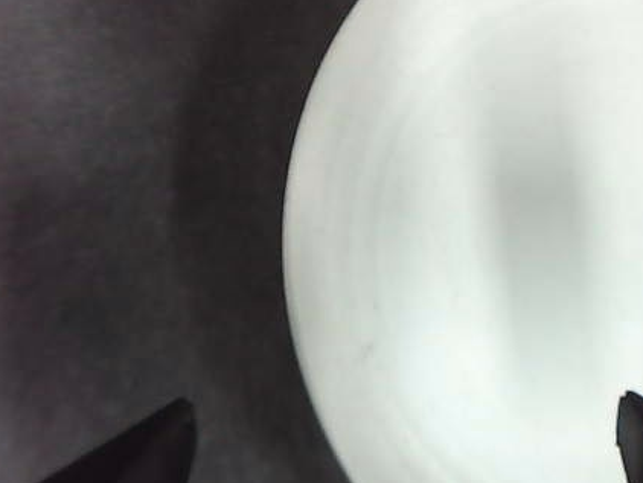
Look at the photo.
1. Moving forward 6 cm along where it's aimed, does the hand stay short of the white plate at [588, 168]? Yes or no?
Yes
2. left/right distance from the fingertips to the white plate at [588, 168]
Right 51 mm
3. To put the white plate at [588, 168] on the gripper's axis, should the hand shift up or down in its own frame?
Up
